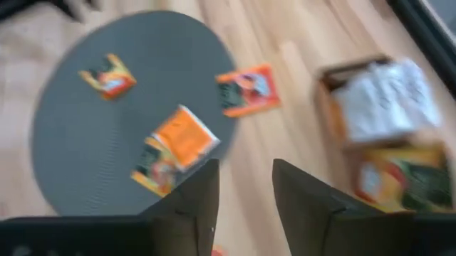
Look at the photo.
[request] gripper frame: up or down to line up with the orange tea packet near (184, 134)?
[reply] Down.
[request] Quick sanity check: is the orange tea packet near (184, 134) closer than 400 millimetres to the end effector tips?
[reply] Yes.
